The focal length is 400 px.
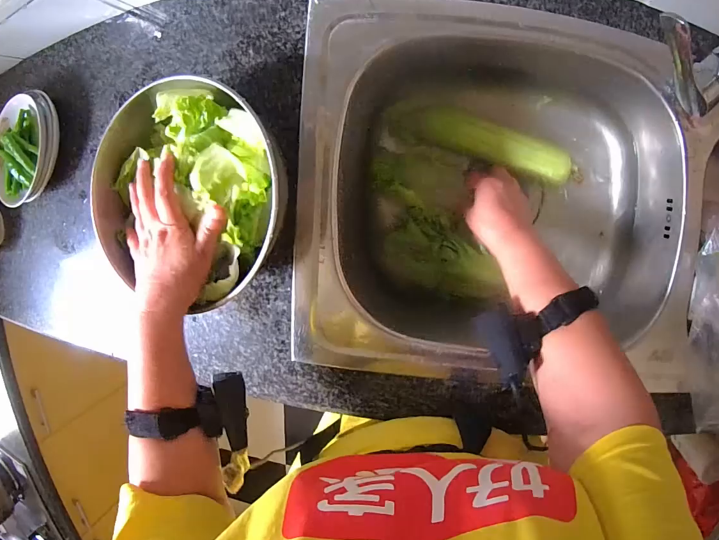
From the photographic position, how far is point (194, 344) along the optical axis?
1.500 ft

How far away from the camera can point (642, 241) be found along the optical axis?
15.71 inches

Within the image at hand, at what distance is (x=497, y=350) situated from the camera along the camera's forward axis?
0.321 m

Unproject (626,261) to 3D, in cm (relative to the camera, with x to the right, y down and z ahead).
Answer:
(34.7, -1.4, 42.5)

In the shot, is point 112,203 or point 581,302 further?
point 112,203

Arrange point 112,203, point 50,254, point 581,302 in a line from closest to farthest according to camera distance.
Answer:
1. point 581,302
2. point 112,203
3. point 50,254

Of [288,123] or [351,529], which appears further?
[288,123]

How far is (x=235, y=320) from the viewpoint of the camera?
438 mm

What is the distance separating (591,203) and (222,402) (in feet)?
1.612

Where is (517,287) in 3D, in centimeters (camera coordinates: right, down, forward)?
(14.8, 1.6, 34.8)

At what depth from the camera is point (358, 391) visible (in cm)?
42.3

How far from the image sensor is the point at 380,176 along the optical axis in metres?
0.479

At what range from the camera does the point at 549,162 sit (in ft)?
1.444

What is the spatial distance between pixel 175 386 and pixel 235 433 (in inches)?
2.84

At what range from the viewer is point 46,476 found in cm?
69.5

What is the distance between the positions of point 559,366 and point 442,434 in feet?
0.398

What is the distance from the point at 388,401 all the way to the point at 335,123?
29.9 centimetres

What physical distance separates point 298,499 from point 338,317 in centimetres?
20.7

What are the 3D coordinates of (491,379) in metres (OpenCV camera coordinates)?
(0.144, 0.118, 0.399)

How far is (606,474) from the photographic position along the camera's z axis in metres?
0.193

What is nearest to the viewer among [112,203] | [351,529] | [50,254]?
[351,529]

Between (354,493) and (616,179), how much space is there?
0.481 metres

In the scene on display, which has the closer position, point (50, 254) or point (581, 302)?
point (581, 302)
